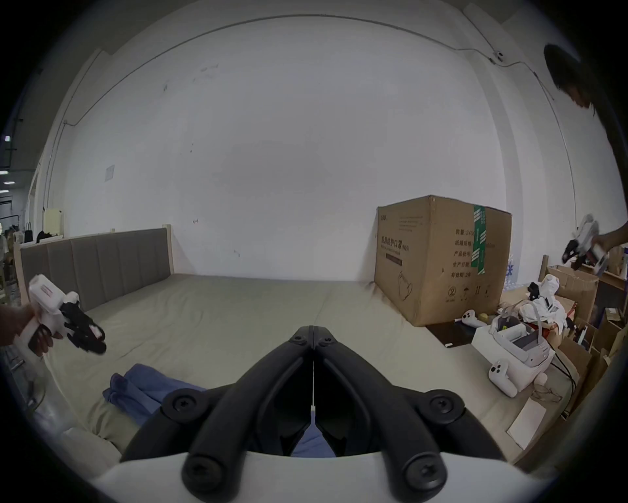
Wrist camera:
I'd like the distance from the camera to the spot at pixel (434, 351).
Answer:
45 centimetres
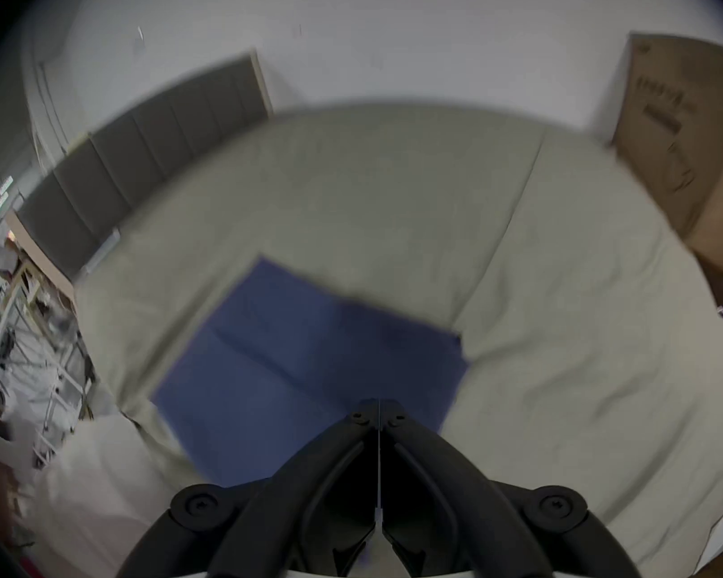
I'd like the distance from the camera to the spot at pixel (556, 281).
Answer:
21 centimetres
